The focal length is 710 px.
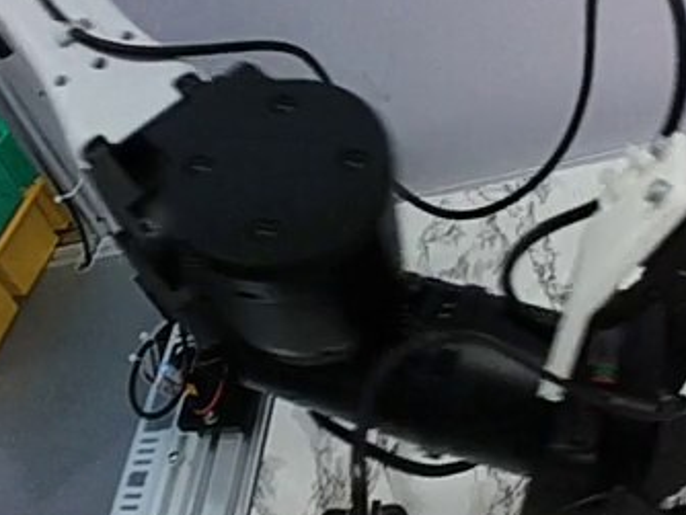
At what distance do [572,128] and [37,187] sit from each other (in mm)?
637

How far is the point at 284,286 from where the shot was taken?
169 mm

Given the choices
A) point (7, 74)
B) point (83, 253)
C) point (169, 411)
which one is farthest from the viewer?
point (83, 253)

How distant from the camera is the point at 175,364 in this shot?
2.077 feet

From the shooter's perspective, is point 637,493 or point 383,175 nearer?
point 383,175

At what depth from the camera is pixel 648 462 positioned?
18.8 centimetres

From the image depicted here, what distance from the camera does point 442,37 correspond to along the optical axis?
0.64 metres

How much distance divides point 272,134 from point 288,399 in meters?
0.10

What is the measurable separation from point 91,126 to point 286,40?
1.412 feet

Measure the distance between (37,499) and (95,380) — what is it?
0.448ft

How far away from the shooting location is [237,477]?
1.737ft

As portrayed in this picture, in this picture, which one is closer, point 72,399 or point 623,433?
point 623,433

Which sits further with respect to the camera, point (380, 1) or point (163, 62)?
point (380, 1)

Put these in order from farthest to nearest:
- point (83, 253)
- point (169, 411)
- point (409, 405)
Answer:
1. point (83, 253)
2. point (169, 411)
3. point (409, 405)

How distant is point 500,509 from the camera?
1.427ft

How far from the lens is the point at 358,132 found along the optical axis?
0.18 meters

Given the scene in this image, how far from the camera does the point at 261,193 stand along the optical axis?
173 mm

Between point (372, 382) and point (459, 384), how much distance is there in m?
0.03

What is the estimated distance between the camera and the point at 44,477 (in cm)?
59.5

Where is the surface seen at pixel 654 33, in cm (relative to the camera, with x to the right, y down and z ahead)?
(29.8, -20.8, 60.6)

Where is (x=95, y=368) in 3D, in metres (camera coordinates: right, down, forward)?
(-0.248, 0.115, 0.681)

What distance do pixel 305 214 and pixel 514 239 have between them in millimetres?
468

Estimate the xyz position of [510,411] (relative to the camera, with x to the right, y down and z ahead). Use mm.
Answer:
(51, 48, 211)
